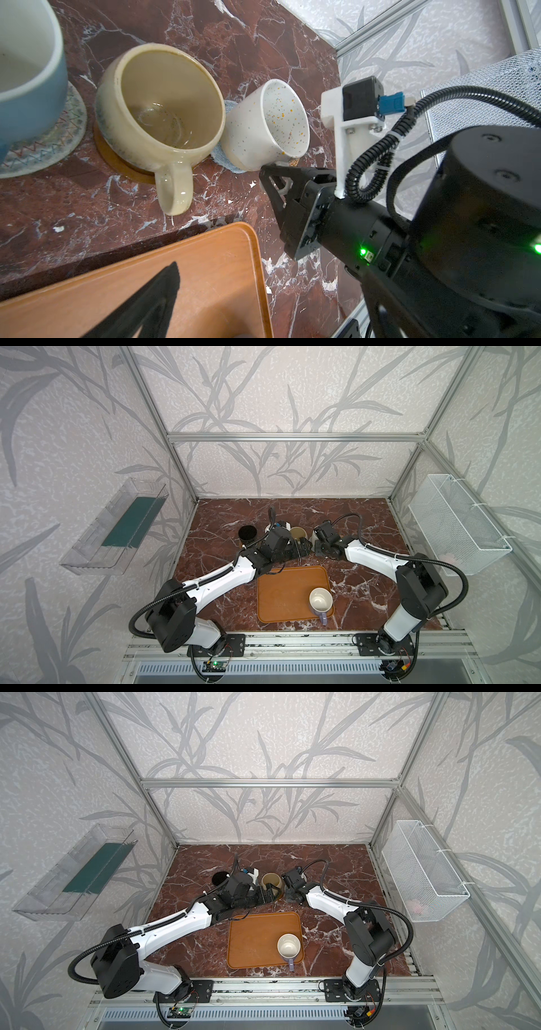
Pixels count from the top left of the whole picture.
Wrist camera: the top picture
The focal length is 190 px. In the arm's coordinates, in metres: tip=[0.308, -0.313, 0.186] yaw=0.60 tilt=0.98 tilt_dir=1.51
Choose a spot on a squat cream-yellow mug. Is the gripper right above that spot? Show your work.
Squat cream-yellow mug: at (161, 112)
Spot straight below the gripper: (168, 247)
Gap right in the picture ≈ -0.024 m
Gap up in the picture ≈ 0.146 m
Picture right, in the arm's axes = (cos(yaw), sin(yaw)) = (cos(0.60), sin(0.60)) = (0.825, 0.565)
Picture up, in the arm's axes = (-sin(yaw), cos(yaw)) = (-0.565, 0.825)
Move = gap right × picture right + gap up × picture up = -0.024 × (0.825, 0.565) + 0.146 × (-0.565, 0.825) = (-0.102, 0.107) m
Target = tip + move = (0.308, -0.313) + (-0.102, 0.107) = (0.206, -0.206) m
Distance to move = √((-0.102)² + 0.107²) = 0.148 m
Lined up (within 0.02 m)? 0.148 ≥ 0.02, so no
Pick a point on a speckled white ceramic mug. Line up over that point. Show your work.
Speckled white ceramic mug: at (263, 125)
Spot straight below the gripper: (168, 247)
Gap right in the picture ≈ 0.047 m
Gap up in the picture ≈ 0.113 m
Picture right, in the arm's axes = (cos(yaw), sin(yaw)) = (cos(0.60), sin(0.60)) = (0.825, 0.565)
Picture up, in the arm's axes = (-sin(yaw), cos(yaw)) = (-0.565, 0.825)
Move = gap right × picture right + gap up × picture up = 0.047 × (0.825, 0.565) + 0.113 × (-0.565, 0.825) = (-0.025, 0.120) m
Target = tip + move = (0.308, -0.313) + (-0.025, 0.120) = (0.283, -0.193) m
Distance to move = √((-0.025)² + 0.120²) = 0.123 m
Lined up to begin with (within 0.02 m)? 0.123 ≥ 0.02, so no
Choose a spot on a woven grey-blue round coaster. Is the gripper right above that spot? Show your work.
Woven grey-blue round coaster: at (217, 159)
Spot straight below the gripper: (168, 247)
Gap right in the picture ≈ 0.057 m
Gap up in the picture ≈ 0.106 m
Picture right, in the arm's axes = (cos(yaw), sin(yaw)) = (cos(0.60), sin(0.60)) = (0.825, 0.565)
Picture up, in the arm's axes = (-sin(yaw), cos(yaw)) = (-0.565, 0.825)
Move = gap right × picture right + gap up × picture up = 0.057 × (0.825, 0.565) + 0.106 × (-0.565, 0.825) = (-0.013, 0.120) m
Target = tip + move = (0.308, -0.313) + (-0.013, 0.120) = (0.295, -0.193) m
Distance to move = √((-0.013)² + 0.120²) = 0.121 m
Lined up (within 0.02 m)? 0.121 ≥ 0.02, so no
